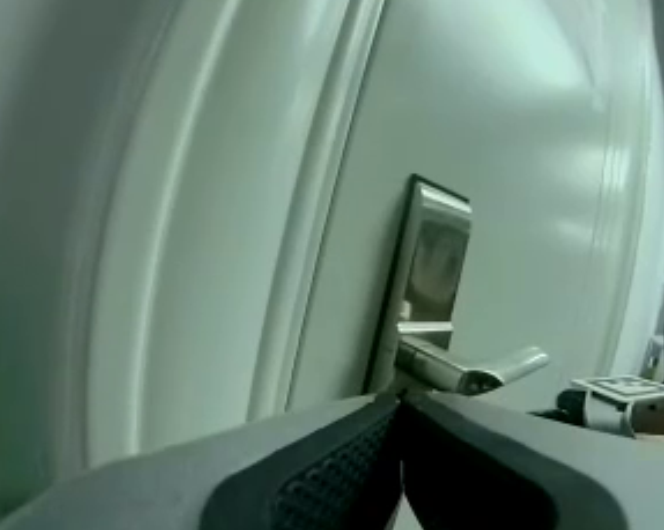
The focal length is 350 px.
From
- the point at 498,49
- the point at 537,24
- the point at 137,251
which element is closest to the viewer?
the point at 137,251

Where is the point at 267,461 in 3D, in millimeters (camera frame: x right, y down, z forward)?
(-15, 42, 72)

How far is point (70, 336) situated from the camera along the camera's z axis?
0.387 feet

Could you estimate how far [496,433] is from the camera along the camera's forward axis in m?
0.073

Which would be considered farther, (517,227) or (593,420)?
(517,227)

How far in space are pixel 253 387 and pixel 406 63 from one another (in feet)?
0.709

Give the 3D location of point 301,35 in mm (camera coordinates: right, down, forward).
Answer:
(-17, -106, 143)

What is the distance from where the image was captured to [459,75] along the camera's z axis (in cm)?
23.4

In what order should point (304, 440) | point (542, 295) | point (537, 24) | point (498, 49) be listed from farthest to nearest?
point (542, 295)
point (537, 24)
point (498, 49)
point (304, 440)

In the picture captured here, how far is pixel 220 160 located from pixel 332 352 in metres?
0.134

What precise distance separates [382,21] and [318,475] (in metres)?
0.228

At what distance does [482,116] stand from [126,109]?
0.860ft

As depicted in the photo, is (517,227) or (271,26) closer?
(271,26)

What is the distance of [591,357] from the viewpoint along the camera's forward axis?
2.163ft

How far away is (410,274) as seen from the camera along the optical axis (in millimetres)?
229

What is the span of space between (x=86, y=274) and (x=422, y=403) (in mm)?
121

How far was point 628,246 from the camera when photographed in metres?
0.717

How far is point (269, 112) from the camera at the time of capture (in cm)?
14.3

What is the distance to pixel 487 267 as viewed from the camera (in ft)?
1.007

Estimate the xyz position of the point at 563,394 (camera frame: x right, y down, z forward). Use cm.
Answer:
(15.7, 9.6, 20.8)

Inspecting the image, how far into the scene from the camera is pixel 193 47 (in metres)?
0.108

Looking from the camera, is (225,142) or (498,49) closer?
(225,142)

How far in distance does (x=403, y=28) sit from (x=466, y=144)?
0.346 feet
